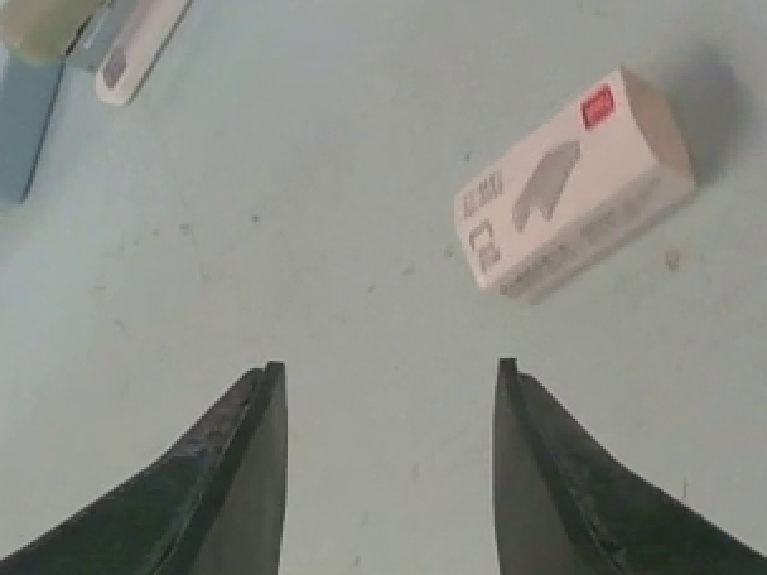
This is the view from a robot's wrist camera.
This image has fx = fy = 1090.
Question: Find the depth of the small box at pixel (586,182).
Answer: 240 mm

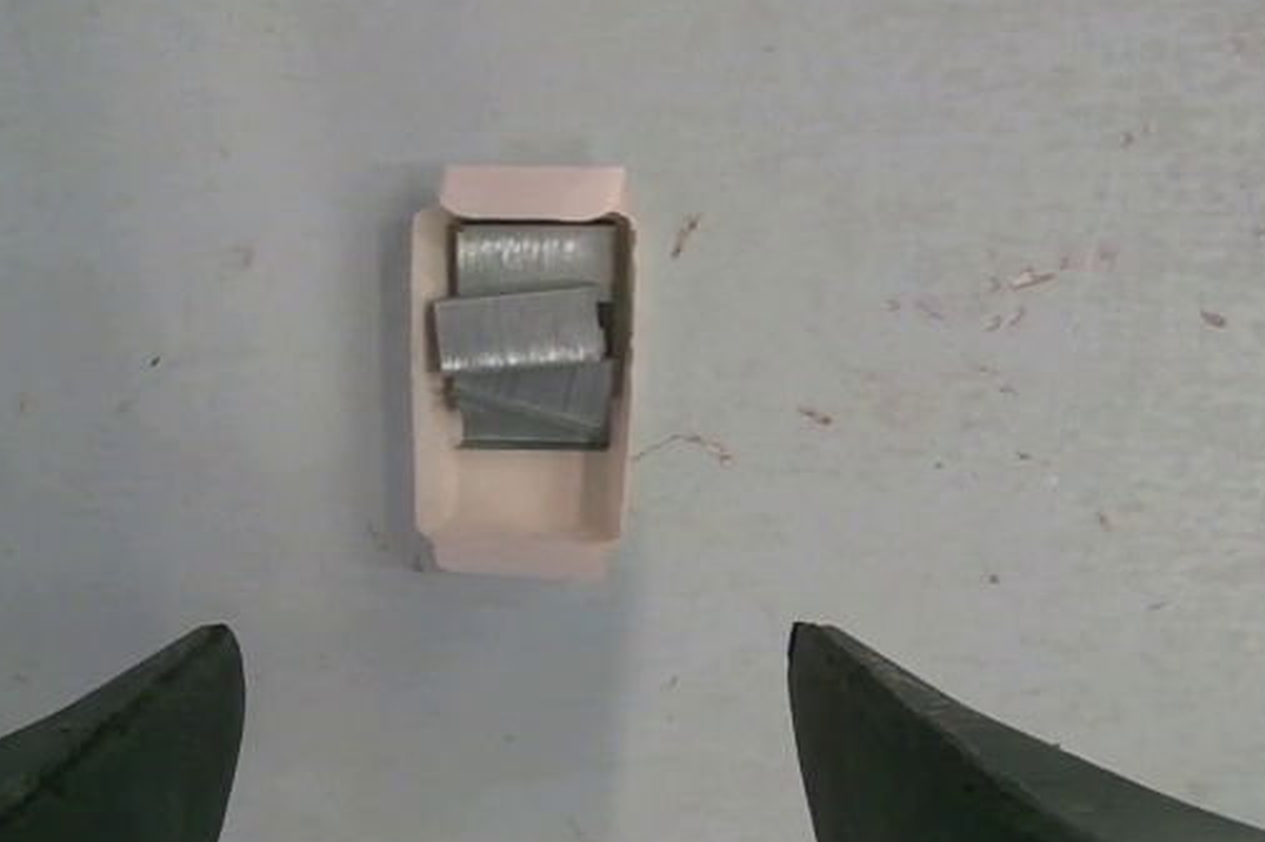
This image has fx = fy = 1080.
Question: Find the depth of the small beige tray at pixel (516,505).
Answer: 193 mm

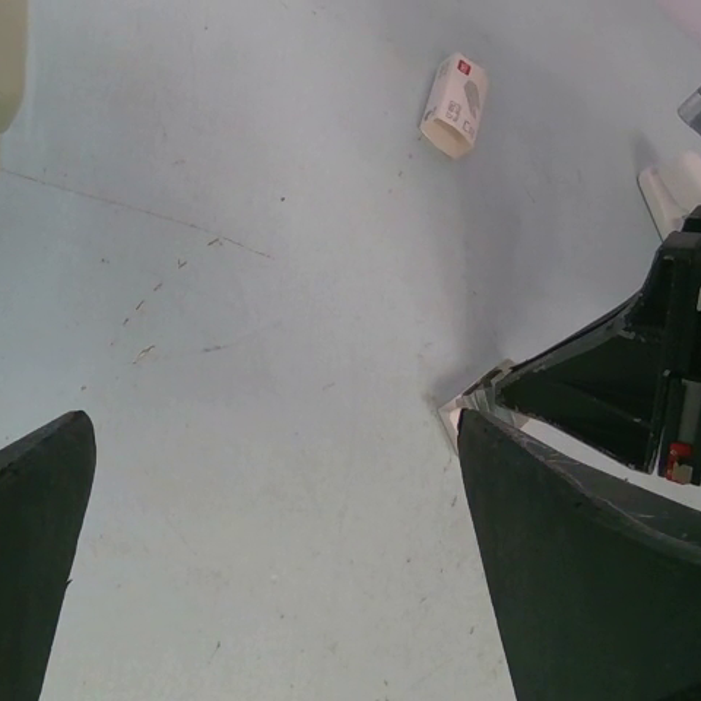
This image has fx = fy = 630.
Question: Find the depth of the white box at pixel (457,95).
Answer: 357 mm

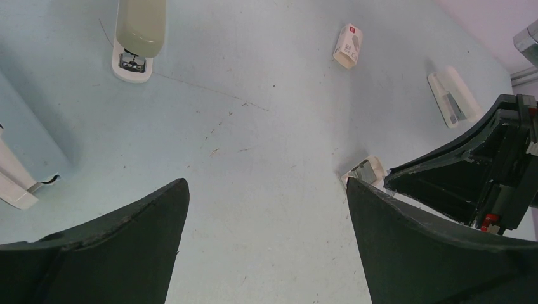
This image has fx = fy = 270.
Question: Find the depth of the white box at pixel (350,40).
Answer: 360 mm

